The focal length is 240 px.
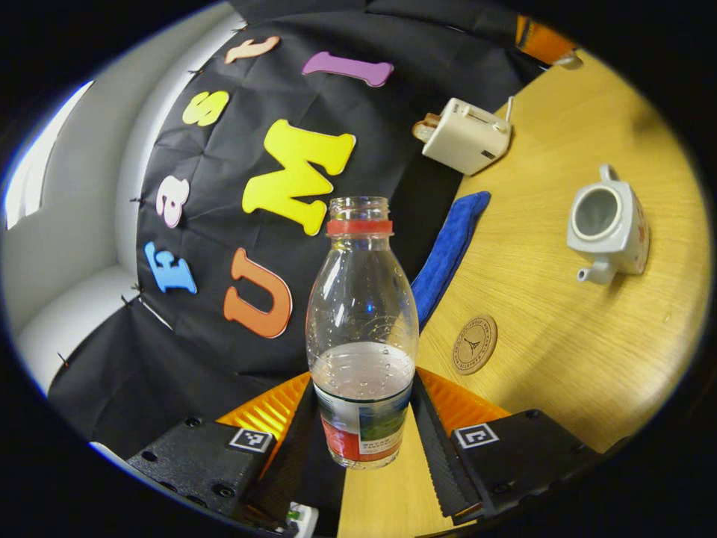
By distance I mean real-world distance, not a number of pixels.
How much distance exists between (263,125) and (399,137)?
42.2 centimetres

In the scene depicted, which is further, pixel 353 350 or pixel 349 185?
pixel 349 185

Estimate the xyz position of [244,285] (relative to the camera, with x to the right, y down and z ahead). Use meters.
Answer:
(-0.380, 0.062, 0.730)

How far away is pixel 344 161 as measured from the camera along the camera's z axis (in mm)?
583

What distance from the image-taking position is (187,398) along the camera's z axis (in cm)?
56.8

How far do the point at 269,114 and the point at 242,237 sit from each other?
0.464 metres

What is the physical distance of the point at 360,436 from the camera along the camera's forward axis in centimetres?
9.4

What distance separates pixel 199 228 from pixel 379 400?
34.53 inches

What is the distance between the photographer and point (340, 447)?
101 millimetres

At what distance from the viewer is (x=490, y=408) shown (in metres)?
0.076

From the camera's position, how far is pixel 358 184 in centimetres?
59.4

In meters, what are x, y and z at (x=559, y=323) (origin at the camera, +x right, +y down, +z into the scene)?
(0.188, 0.057, 0.159)

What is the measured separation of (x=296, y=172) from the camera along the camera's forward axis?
1.965ft

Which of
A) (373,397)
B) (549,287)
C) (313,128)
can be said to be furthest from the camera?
(313,128)

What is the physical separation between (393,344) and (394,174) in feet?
1.923

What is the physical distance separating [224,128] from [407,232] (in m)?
0.756

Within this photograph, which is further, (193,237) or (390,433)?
(193,237)

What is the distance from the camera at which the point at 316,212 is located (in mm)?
622

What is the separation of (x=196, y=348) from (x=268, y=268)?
547mm

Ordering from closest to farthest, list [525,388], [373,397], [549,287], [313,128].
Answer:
[373,397] < [525,388] < [549,287] < [313,128]

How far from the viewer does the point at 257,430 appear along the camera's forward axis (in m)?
0.068

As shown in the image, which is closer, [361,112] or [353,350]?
[353,350]

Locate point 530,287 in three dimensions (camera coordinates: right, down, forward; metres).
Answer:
(0.203, 0.023, 0.228)
